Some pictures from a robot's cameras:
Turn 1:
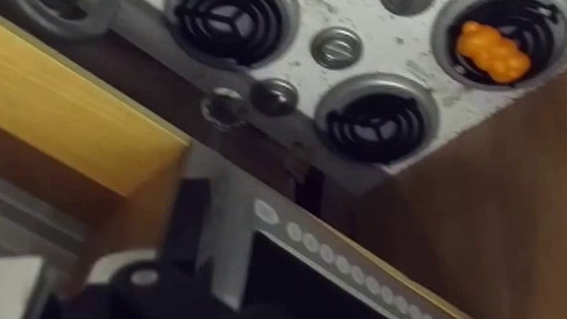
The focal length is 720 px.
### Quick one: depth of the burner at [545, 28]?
26.1 in

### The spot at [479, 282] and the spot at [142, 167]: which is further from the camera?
The spot at [479, 282]

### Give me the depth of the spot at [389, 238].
31.7 in

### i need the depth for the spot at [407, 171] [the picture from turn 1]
33.0 in

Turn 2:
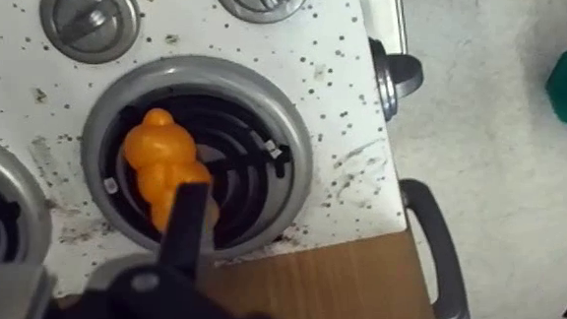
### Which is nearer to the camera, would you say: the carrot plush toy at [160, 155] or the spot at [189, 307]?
The spot at [189, 307]

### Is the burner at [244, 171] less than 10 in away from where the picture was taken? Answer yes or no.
No

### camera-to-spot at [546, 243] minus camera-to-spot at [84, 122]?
30.4 in

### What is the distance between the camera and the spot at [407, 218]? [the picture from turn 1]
31.4 in

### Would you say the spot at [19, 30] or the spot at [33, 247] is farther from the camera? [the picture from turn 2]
The spot at [33, 247]

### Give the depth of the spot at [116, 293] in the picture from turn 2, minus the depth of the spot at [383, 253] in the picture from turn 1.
-27.1 in

